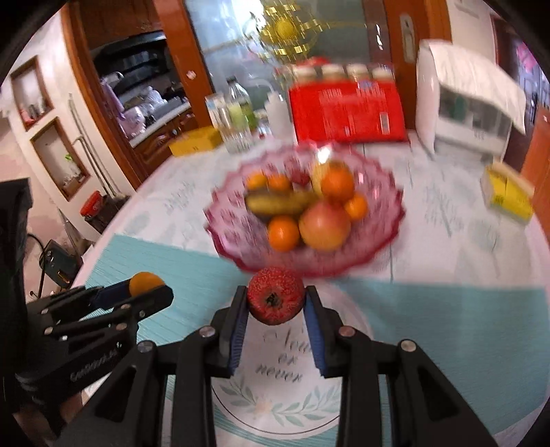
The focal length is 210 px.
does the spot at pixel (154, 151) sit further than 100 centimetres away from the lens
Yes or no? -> yes
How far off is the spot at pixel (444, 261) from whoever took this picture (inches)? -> Around 9.2 inches.
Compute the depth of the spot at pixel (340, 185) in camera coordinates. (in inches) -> It's about 9.7 inches away.
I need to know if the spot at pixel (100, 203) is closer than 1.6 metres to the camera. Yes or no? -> yes
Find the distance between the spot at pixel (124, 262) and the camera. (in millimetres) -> The spot at pixel (124, 262) sits about 363 millimetres away.
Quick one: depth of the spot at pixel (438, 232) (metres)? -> It's roughly 0.264 metres from the lens.
